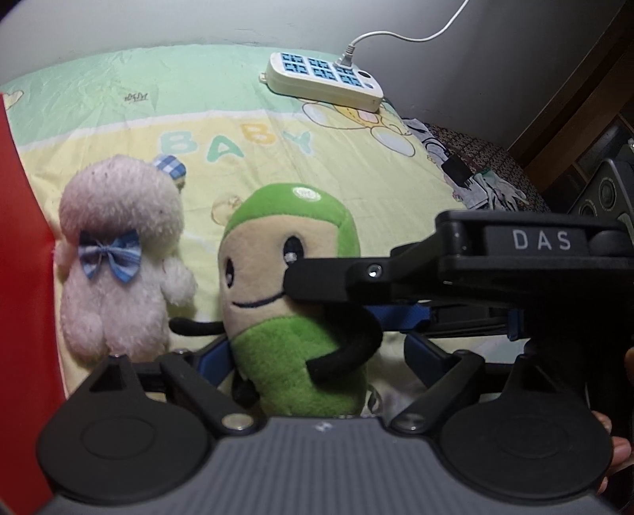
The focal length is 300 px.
1. What's the camera depth reading for the point at (294, 390)?
(A) 11.4 cm
(B) 24.2 cm
A
2. Say the depth of the point at (73, 269).
(A) 22.9 cm
(B) 11.7 cm
B
3. What's farther from the viewpoint: the point at (112, 228) or the point at (171, 281)?
(A) the point at (112, 228)
(B) the point at (171, 281)
B
4. Compare the depth of the point at (476, 251) and the point at (158, 269); which is closer to the camera?
(A) the point at (158, 269)
(B) the point at (476, 251)
B
5. Judging from the image, how far is the point at (158, 269) from the point at (112, 228)?
(A) 2.1 cm
(B) 1.3 cm
(C) 3.6 cm
(D) 6.0 cm
C
6. What is the distance between the camera and the point at (409, 149)?
(A) 20.8 cm
(B) 37.1 cm
B
